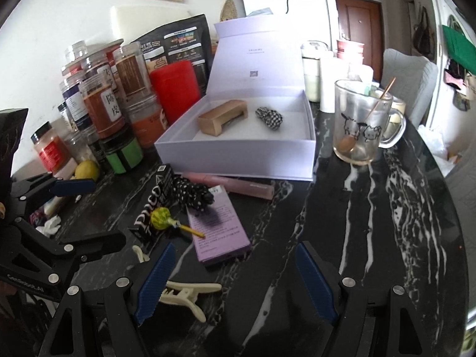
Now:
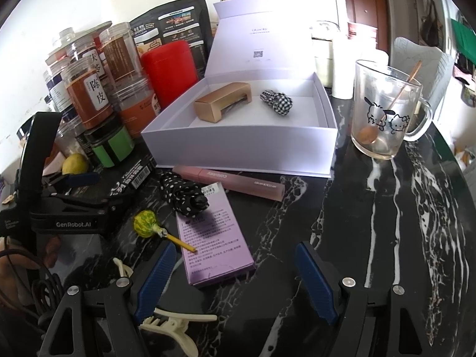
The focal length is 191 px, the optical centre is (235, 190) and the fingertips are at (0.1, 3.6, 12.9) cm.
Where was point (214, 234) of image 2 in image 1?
[218, 223]
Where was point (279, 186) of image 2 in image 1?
[270, 187]
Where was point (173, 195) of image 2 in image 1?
[186, 192]
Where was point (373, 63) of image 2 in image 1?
[351, 82]
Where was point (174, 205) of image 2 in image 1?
[186, 201]
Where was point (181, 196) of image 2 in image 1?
[193, 193]
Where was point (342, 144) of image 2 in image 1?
[326, 153]
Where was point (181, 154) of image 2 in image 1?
[188, 163]
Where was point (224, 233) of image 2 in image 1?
[226, 222]
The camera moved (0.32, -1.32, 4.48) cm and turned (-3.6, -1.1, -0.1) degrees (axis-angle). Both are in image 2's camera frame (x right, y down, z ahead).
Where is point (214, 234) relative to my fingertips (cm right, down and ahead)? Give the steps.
Same point in image 1: (218, 223)
Lens distortion: small
Corrected for the turn = (218, 223) rotated by (3.6, 1.1, 0.1) degrees = (222, 211)
Shift in y = 211 - 234 = -23 px
Pixels from centre = 211 - 190 = 21 px
Depth = (focal length × move down - pixels from centre × move ahead) / shift = (191 × (-1.32) - 21 × 4.48) / (-23) = (-252.12 - 94.08) / (-23) = -346.2 / (-23) = 15.1 cm
Right of the camera = (x - centre x) × depth / focal length = (214 - 235) × 15.1 / 191 = -1.7 cm
Down from the camera = (y - centre y) × depth / focal length = (234 - 190) × 15.1 / 191 = 3.5 cm
From the fingertips = (right, down, depth) - fingertips = (-1.7, 3.5, 15.1) - (0.1, 3.6, 12.9) = (-1.8, -0.1, 2.2) cm
Would the fingertips close on that exact spot? no
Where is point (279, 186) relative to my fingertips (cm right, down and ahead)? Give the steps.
Same point in image 1: (270, 187)
Lens distortion: small
Corrected for the turn = (270, 187) rotated by (3.6, 1.1, 0.1) degrees = (274, 175)
Shift in y = 175 - 186 = -11 px
Pixels from centre = 175 - 190 = -15 px
Depth = (focal length × move down - pixels from centre × move ahead) / shift = (191 × (-1.32) - (-15) × 4.48) / (-11) = (-252.12 - (-67.2)) / (-11) = -184.92 / (-11) = 16.8 cm
Right of the camera = (x - centre x) × depth / focal length = (279 - 235) × 16.8 / 191 = 3.9 cm
Down from the camera = (y - centre y) × depth / focal length = (186 - 190) × 16.8 / 191 = -0.4 cm
From the fingertips = (right, down, depth) - fingertips = (3.9, -0.4, 16.8) - (0.1, 3.6, 12.9) = (3.8, -4.0, 3.9) cm
Would the fingertips close on that exact spot? no
